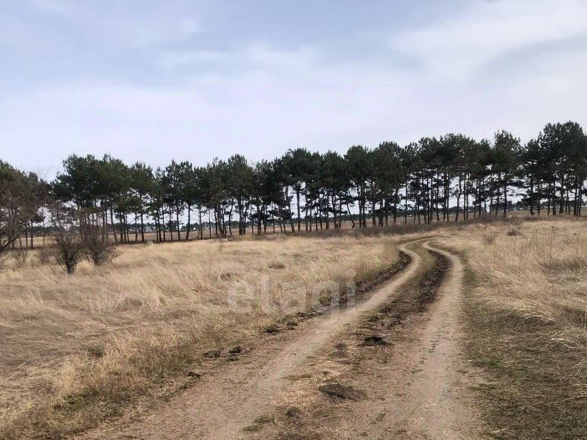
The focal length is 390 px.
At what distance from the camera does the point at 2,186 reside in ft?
54.8

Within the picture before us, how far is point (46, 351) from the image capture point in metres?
5.94

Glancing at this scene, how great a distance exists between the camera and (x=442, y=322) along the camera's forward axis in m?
7.23

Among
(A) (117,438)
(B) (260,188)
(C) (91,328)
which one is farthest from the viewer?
(B) (260,188)

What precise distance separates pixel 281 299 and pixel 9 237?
12631mm

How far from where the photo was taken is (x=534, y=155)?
5279cm

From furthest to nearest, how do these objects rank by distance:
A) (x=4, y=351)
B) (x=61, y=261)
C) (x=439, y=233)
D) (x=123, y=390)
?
1. (x=439, y=233)
2. (x=61, y=261)
3. (x=4, y=351)
4. (x=123, y=390)

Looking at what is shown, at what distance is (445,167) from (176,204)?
4073 cm

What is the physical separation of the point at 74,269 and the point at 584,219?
150 ft

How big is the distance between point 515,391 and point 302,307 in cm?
548

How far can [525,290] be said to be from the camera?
27.3ft

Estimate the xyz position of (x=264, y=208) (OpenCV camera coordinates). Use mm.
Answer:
(-4507, -1781, 60333)

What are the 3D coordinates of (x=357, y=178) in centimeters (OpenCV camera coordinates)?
(911, -589, 5565)

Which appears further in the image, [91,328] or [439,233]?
[439,233]

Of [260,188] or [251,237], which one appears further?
[260,188]

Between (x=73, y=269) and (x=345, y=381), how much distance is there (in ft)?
52.9

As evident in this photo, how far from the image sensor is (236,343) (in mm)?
6518

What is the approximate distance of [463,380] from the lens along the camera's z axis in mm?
4477

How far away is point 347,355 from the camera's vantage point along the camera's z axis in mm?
5541

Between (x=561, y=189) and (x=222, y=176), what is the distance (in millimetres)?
48807

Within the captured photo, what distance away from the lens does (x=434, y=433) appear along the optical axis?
131 inches

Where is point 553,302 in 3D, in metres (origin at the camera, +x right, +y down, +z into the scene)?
(4.80, 1.53, 7.21)

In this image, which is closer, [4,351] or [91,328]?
[4,351]
